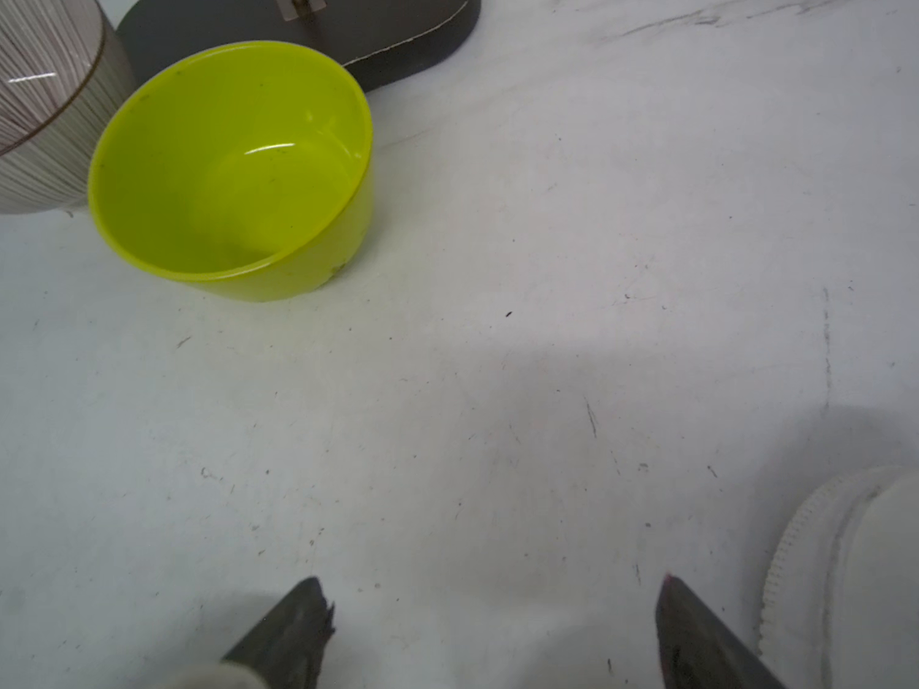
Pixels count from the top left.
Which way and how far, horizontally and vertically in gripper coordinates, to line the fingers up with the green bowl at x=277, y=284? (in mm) 89 mm to the left, 40 mm up
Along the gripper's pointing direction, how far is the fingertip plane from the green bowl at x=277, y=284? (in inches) 4.0 in
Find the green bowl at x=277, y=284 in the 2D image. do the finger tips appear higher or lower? lower
